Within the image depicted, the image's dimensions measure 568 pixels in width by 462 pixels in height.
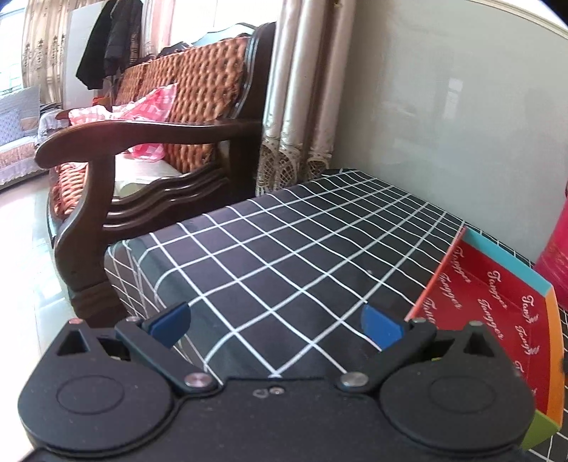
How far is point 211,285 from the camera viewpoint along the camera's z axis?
0.766ft

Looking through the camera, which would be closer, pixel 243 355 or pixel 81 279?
pixel 243 355

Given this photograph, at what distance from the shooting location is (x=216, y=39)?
2.473 feet

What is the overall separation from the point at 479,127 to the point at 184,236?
58.8cm

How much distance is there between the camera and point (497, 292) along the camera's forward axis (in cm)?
26.3

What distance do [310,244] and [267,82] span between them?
0.557 meters

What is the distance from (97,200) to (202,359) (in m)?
0.472

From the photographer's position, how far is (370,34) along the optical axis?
1.588 feet

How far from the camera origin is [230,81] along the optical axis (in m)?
0.654

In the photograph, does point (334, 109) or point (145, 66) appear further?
point (145, 66)

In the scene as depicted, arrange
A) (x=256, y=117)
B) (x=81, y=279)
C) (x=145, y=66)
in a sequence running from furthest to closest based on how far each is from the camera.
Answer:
(x=145, y=66), (x=256, y=117), (x=81, y=279)

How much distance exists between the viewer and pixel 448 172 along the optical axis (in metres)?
0.483

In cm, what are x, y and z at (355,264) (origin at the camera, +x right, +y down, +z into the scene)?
(8.6, 2.7, 28.6)

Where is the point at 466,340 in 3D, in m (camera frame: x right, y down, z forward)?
(0.065, 0.035, 0.069)

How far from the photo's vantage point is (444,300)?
0.244 metres

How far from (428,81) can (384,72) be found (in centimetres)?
11.3

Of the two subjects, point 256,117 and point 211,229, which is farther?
point 256,117

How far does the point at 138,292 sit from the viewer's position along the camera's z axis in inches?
12.70

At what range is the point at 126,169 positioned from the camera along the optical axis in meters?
0.689

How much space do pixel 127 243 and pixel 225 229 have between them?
4.91 inches

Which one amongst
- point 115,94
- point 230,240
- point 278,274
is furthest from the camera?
point 115,94

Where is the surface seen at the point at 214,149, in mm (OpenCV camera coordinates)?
(-181, -257, 706)

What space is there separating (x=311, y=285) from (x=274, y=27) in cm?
70.7
